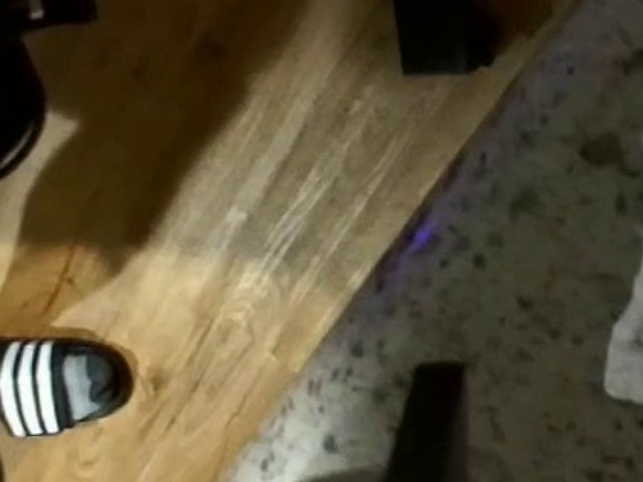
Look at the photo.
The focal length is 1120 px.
Prompt: Point <48, 180> is how far from point <177, 118>, in metres? A rough figure will do. Digits only.
Response: 0.2

Prompt: How far is point <54, 423> from where the picture was taken, in metres? A rough figure will do. Digits only.
Response: 1.5

Prompt: Looking at this photo, what's the depth of point <103, 113>, in metres? A rough figure will do. Digits only.
Response: 1.4

Prompt: Estimate depth: point <217, 314>. I need it in metres. A rough figure will do. Digits only.
Response: 1.5

